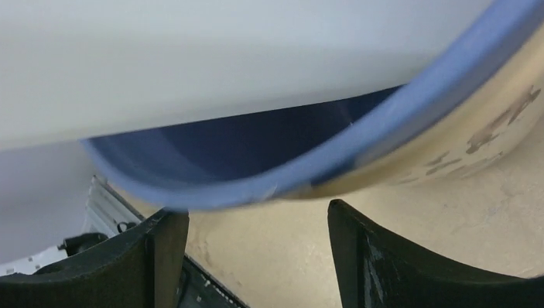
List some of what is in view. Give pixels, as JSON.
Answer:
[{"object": "blue bucket", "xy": [360, 146]}]

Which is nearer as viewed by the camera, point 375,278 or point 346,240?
point 375,278

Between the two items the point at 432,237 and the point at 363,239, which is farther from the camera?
the point at 432,237

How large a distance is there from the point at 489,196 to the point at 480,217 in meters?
0.019

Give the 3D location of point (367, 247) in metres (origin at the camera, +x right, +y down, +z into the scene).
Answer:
(0.027, 0.027, 0.096)

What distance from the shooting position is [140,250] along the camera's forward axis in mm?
91

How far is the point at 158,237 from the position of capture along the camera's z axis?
0.338ft

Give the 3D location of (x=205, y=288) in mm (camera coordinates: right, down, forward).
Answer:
(-101, 204, 496)

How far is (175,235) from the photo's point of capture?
12.4 cm

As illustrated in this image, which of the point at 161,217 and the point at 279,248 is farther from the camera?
the point at 279,248

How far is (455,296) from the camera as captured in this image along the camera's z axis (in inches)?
2.07

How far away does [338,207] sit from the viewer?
13.4 cm

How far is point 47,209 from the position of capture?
0.705 m

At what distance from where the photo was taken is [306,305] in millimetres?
393

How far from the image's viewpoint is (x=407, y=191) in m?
0.341

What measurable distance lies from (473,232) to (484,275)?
0.885 feet

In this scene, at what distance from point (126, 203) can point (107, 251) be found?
64.3 centimetres

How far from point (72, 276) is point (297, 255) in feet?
1.210
